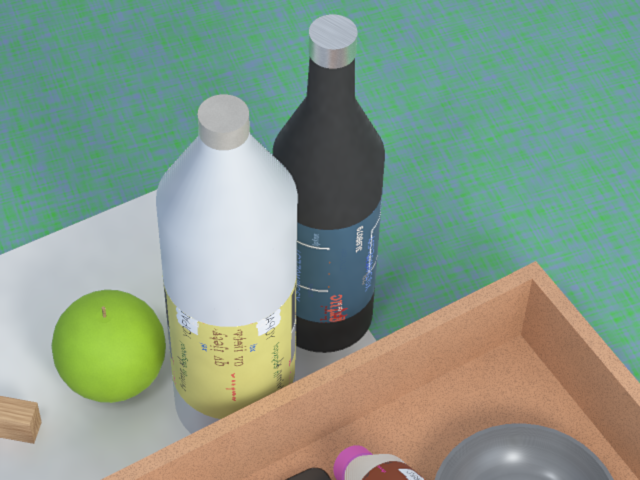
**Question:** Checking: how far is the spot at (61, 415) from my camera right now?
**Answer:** 1204mm.

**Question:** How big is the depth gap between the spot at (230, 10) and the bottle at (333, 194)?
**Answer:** 368mm.

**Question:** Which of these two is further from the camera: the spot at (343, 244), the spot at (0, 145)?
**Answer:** The spot at (0, 145).

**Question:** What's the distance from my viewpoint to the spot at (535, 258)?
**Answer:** 1301mm.

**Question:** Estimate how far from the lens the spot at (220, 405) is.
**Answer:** 1143mm.

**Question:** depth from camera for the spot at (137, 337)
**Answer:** 1165mm.

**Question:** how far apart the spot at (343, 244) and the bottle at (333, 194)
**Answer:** 56mm.

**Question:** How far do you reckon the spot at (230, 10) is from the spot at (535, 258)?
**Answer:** 366mm.

